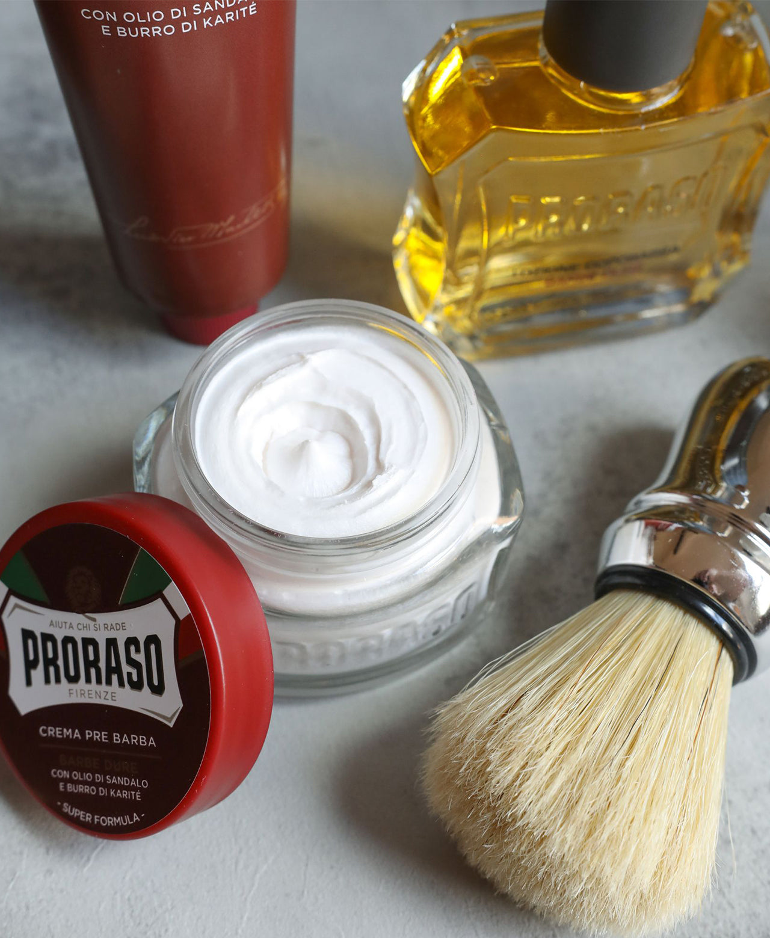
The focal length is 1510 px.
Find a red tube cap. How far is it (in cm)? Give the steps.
Position in the image: (204, 324)
Edge pixels: (167, 330), (256, 311)
Span in pixels = √((256 - 167)² + (330 - 311)²) = 91 px
Physical span ≈ 2.1 cm
Depth = focal length × physical span / span in pixels = 1510 × 2.1 / 91 = 34.8 cm
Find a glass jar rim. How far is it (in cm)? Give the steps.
Position in the image: (323, 316)
Edge pixels: (174, 448), (476, 403)
Span in pixels = √((476 - 174)² + (448 - 403)²) = 305 px
Physical span ≈ 5.6 cm
Depth = focal length × physical span / span in pixels = 1510 × 5.6 / 305 = 27.7 cm
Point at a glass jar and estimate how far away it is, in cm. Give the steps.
Position in the image: (373, 567)
Edge pixels: (196, 365), (466, 626)
Span in pixels = √((466 - 196)² + (626 - 365)²) = 376 px
Physical span ≈ 7.1 cm
Depth = focal length × physical span / span in pixels = 1510 × 7.1 / 376 = 28.5 cm
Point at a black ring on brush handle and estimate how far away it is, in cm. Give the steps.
Position in the image: (689, 603)
Edge pixels: (607, 567), (755, 652)
Span in pixels = √((755 - 607)² + (652 - 567)²) = 171 px
Physical span ≈ 3.2 cm
Depth = focal length × physical span / span in pixels = 1510 × 3.2 / 171 = 28.3 cm
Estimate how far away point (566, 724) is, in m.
0.267
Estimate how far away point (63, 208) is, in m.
0.369
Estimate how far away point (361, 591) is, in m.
0.276
